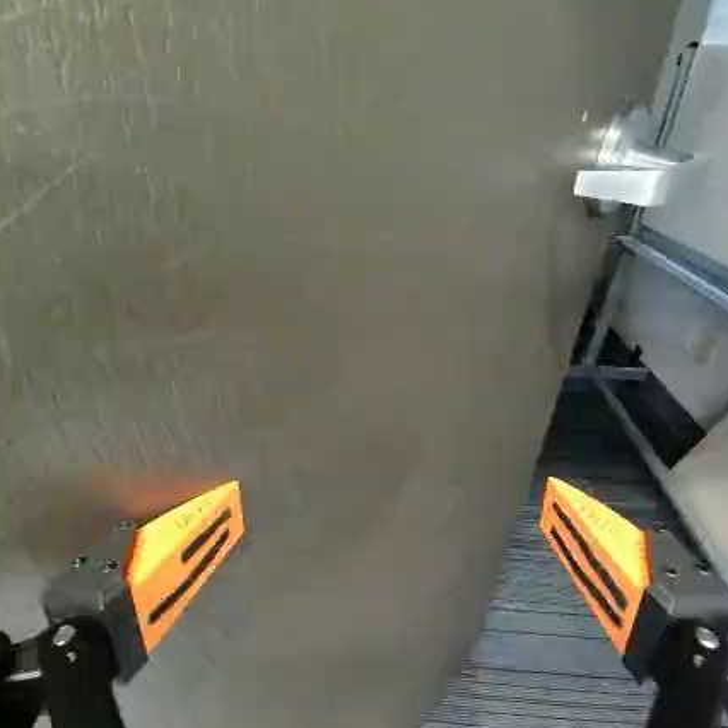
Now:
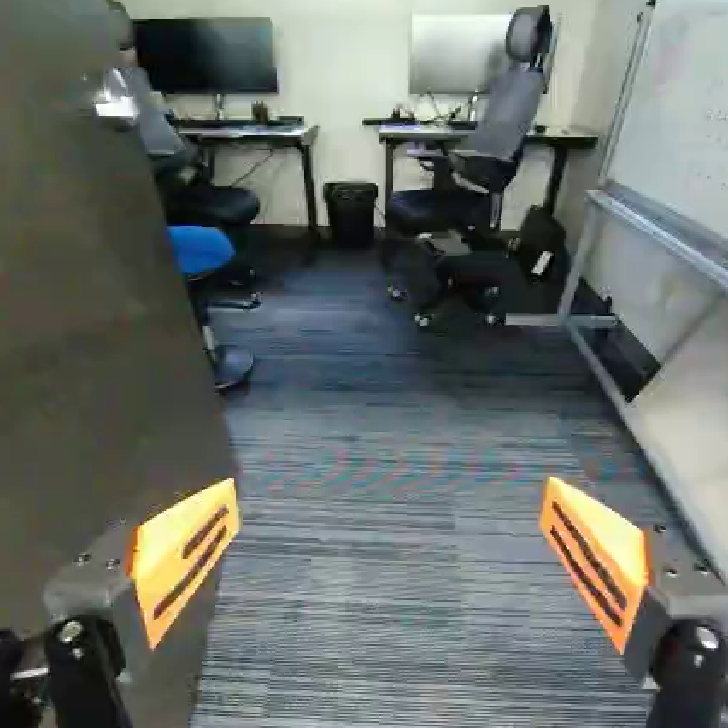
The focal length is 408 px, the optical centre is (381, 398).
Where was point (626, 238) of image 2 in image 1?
[662, 288]
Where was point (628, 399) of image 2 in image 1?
[666, 464]
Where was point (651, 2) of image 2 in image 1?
[693, 44]
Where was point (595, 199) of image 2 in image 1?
[629, 246]
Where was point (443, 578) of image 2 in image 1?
[458, 687]
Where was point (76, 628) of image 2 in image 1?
on the gripper
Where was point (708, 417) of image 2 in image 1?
out of view
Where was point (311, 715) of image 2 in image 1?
out of view
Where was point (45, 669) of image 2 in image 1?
on the gripper
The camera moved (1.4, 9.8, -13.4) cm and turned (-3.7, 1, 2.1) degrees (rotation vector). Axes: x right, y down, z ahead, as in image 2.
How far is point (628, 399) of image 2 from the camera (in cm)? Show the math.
In image 1: (666, 464)
Lens distortion: small
Corrected for the turn = (666, 464) rotated by (3.7, -1, -2.1) degrees = (655, 426)
Disparity in x = 655 - 628 = 27 px
Pixels from centre = 655 - 381 = 274 px
Depth = (focal length · move right - pixels from centre · move ahead) / disparity = (408 · 1.4 - 274 · (-13.4)) / 27 = (571.2 - (-3671.6)) / 27 = 4242.8 / 27 = 157.1 cm
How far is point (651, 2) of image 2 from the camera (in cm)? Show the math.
In image 1: (693, 44)
Lens distortion: too large to triangulate
Estimated depth ≈ 127.7 cm
